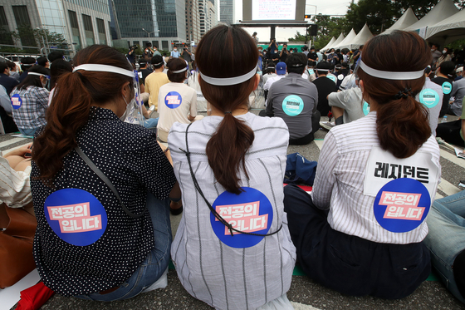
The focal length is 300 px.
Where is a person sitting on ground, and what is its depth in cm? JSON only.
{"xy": [374, 183], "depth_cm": 86.5}
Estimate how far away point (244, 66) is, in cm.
80.8
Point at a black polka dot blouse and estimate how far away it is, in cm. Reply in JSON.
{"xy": [122, 229], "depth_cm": 86.3}
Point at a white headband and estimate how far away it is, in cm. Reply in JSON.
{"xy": [391, 74], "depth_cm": 90.6}
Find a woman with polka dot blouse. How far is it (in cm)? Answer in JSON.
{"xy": [85, 199], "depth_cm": 81.0}
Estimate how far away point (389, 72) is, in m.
0.909
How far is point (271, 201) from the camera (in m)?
0.817
